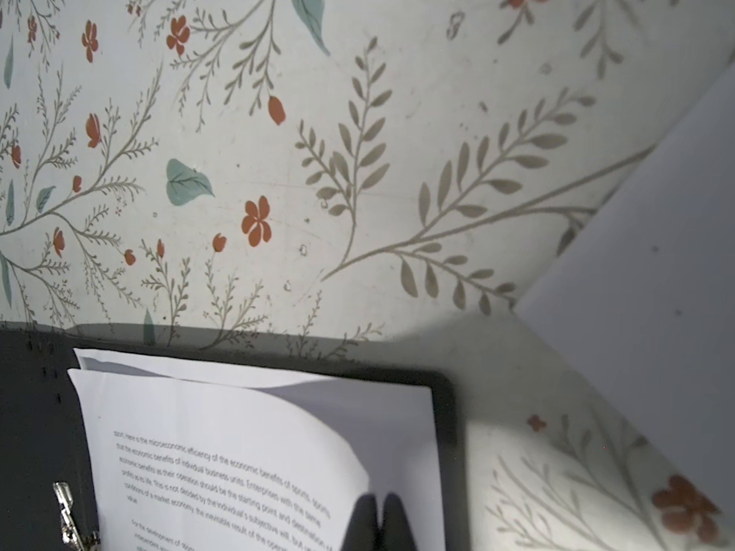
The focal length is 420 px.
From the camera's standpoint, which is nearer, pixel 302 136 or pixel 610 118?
pixel 610 118

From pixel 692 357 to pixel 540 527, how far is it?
0.053 meters

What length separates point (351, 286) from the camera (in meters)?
0.131

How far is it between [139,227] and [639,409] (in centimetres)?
20.5

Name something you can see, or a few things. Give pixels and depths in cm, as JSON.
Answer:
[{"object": "black folder", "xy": [17, 433], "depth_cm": 31.7}]

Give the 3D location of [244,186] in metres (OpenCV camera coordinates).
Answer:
(-0.045, -0.030, 0.155)

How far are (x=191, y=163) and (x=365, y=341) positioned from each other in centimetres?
10.3

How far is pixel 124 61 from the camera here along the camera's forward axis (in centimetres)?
19.4

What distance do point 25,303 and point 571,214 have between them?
0.341 metres

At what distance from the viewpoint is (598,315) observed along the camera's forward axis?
0.092 m

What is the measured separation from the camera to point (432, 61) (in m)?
0.109

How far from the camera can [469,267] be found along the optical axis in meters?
0.108

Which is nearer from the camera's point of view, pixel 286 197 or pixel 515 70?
pixel 515 70

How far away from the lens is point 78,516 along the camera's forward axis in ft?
0.804

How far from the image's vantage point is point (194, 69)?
16.6 cm

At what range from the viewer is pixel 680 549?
0.086 metres

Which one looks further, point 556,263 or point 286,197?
point 286,197

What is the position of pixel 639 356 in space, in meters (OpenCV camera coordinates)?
(0.059, 0.016, 0.088)
